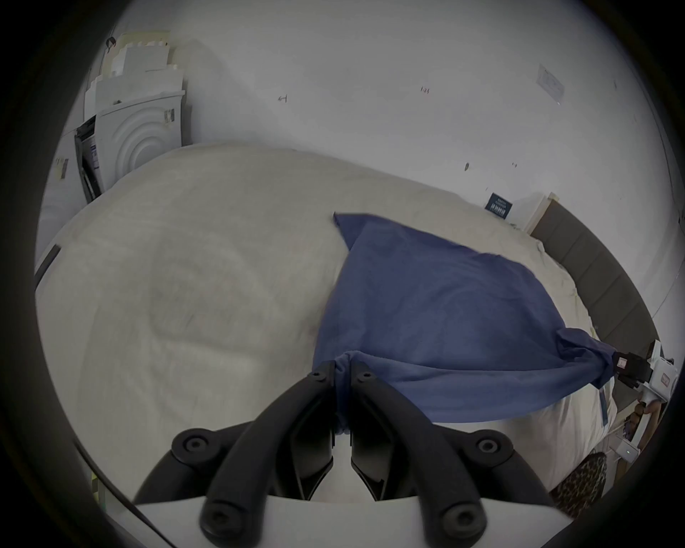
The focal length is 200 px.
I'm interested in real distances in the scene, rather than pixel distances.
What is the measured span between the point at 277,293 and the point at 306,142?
0.924 metres

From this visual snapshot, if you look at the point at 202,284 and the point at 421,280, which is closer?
the point at 202,284

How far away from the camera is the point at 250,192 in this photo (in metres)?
0.423

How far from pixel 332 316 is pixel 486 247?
0.550 metres

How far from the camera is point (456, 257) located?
38.4 centimetres

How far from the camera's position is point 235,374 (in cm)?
17.2

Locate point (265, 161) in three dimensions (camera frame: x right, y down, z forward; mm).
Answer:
(-273, -402, 617)

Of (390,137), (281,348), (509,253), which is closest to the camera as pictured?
(281,348)

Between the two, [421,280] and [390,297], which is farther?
[421,280]

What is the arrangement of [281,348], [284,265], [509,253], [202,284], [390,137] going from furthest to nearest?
1. [390,137]
2. [509,253]
3. [284,265]
4. [202,284]
5. [281,348]

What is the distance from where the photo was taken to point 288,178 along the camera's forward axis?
0.521 meters

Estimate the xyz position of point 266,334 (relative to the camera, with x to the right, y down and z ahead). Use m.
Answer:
(-0.086, 0.068, 0.212)

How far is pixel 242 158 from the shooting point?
0.602m

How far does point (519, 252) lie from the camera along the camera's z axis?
22.91 inches

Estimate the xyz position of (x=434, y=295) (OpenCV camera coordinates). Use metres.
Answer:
(0.146, 0.034, 0.298)

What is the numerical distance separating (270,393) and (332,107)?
1.066 meters

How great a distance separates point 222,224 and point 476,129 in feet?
3.703

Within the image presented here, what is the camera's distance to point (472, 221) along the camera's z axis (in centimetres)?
65.3

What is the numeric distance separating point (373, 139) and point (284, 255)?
84.1cm

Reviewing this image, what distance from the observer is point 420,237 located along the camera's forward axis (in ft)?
1.309

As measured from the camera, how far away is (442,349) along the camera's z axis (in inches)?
9.35

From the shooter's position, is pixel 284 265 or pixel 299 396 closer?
pixel 299 396

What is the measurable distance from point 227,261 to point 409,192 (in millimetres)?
648
